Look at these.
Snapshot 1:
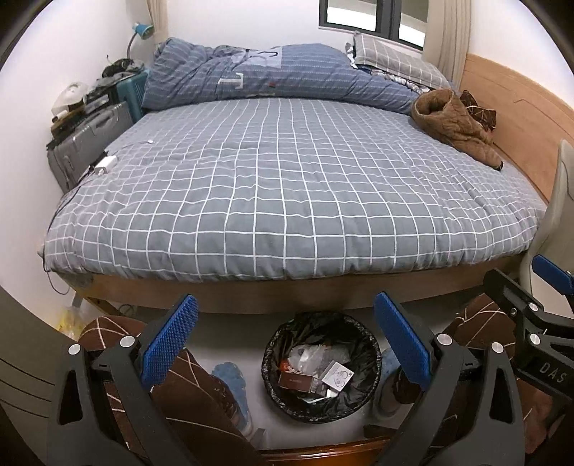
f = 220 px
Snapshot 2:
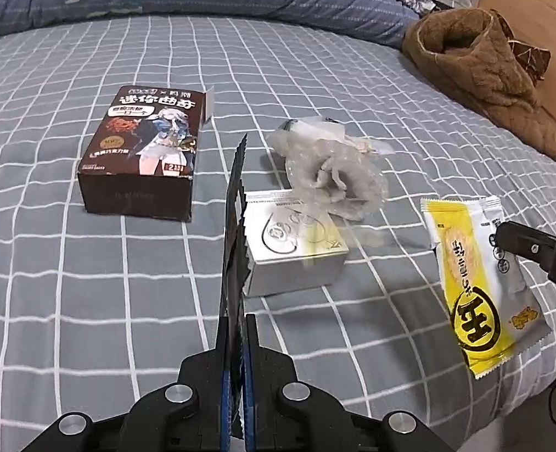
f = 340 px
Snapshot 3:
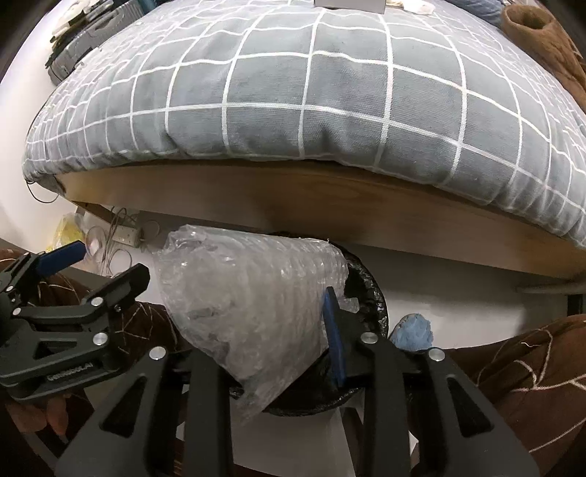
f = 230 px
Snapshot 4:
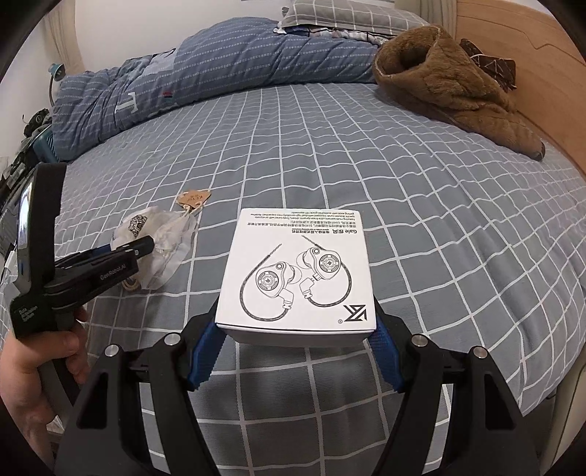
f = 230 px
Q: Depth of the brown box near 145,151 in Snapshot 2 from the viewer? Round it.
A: Looks like 0.24 meters.
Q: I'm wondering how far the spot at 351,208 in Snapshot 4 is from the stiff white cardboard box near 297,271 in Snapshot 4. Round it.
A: Roughly 0.15 meters.
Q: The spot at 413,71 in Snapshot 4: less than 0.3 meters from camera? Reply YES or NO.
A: NO
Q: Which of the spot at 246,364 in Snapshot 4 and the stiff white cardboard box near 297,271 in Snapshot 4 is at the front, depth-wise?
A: It's the stiff white cardboard box near 297,271 in Snapshot 4.
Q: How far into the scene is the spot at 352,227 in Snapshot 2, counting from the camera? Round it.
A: Roughly 0.31 meters from the viewpoint.
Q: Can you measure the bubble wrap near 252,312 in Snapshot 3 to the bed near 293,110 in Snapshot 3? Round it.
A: They're about 0.11 meters apart.
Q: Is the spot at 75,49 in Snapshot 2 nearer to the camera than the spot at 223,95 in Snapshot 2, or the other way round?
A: Closer: the spot at 223,95 in Snapshot 2
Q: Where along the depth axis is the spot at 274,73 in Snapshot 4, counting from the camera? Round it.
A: Somewhere near 0.60 meters.
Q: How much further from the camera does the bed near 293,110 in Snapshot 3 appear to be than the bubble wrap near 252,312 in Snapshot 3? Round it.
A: Close to 0.04 meters.
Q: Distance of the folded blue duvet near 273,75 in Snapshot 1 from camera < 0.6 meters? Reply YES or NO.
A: NO
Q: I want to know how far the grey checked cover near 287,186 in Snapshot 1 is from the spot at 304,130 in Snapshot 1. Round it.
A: It comes to 0.33 meters.
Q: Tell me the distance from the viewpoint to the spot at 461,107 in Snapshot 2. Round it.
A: Somewhere near 0.67 meters.
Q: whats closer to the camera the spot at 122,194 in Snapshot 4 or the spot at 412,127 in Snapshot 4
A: Closer: the spot at 122,194 in Snapshot 4
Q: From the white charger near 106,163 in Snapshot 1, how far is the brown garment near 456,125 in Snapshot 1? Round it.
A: roughly 1.29 meters
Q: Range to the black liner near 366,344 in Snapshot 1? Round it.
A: Maybe 0.48 meters.
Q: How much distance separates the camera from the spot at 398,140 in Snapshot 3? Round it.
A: The depth is 0.11 meters.
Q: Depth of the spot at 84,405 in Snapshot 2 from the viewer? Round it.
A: It's 0.15 meters away.
